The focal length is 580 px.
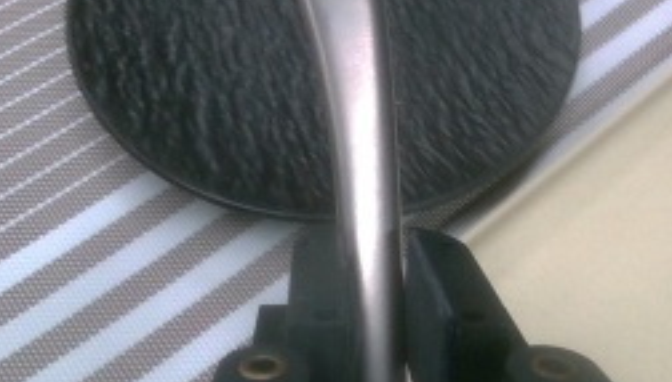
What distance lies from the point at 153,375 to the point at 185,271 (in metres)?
0.038

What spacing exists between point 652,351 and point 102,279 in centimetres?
19.6

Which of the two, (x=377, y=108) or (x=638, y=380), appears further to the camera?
(x=638, y=380)

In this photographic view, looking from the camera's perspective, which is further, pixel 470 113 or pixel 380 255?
pixel 470 113

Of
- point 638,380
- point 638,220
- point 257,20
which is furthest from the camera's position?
point 257,20

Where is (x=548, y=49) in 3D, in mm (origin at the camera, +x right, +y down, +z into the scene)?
(85, -56, 239)

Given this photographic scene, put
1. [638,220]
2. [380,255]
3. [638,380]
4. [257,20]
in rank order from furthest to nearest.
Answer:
[257,20]
[638,220]
[638,380]
[380,255]

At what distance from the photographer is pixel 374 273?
0.302 ft

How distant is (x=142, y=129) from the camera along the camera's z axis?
8.31 inches

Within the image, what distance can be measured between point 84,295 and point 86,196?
4.0cm

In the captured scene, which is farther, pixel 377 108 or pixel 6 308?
pixel 6 308

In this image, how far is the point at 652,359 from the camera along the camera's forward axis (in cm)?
19.9

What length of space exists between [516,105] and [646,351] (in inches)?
3.96

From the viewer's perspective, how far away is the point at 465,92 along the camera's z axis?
0.237m

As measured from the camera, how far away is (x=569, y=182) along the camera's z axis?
0.745 feet

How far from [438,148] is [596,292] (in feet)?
0.254

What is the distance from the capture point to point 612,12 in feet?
0.900

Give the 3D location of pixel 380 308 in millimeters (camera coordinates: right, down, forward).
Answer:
(7, 19, 91)

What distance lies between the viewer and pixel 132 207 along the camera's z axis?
0.218m

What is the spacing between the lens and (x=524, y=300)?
206 mm

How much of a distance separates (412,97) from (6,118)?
0.165 m

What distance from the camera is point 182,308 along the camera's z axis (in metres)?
0.201

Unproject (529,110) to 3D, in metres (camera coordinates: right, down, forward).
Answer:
(0.073, -0.030, 0.225)
